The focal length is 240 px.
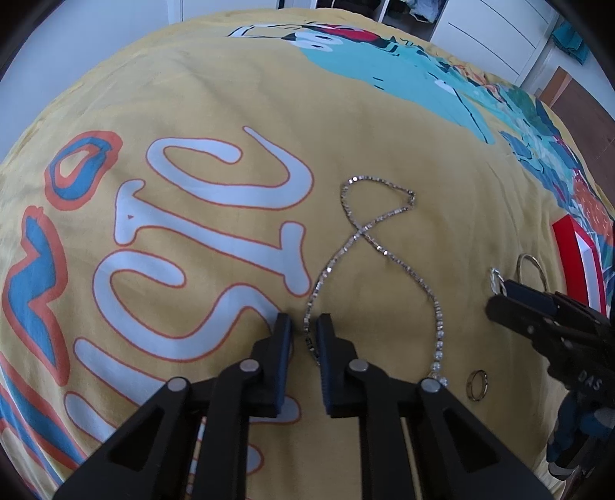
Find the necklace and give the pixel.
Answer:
(384,252)

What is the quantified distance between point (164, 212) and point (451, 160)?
231mm

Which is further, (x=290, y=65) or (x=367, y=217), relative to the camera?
(x=290, y=65)

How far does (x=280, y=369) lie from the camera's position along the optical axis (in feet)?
0.25

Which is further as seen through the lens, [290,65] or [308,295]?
[290,65]

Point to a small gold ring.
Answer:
(477, 385)

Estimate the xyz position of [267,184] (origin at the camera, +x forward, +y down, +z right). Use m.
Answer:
(0.127, -0.042, -0.021)

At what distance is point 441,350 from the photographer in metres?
0.11

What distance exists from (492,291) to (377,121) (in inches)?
6.63

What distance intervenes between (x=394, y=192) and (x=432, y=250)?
4.6 centimetres

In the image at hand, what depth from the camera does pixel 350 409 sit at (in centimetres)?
6.3

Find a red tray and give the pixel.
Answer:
(574, 246)

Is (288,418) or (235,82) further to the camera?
(235,82)

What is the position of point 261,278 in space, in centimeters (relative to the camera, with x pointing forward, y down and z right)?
(10.7, 0.9, -2.0)

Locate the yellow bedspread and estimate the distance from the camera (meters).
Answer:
(230, 96), 0.155 meters

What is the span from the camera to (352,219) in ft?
0.43

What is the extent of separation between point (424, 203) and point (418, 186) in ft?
0.05

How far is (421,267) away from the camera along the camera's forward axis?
0.13 meters

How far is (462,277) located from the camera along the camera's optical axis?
0.13 m

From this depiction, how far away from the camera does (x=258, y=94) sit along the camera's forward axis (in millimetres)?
163

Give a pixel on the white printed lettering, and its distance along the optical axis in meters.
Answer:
(215,239), 0.109 meters

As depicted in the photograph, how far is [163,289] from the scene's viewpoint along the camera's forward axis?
3.70 inches
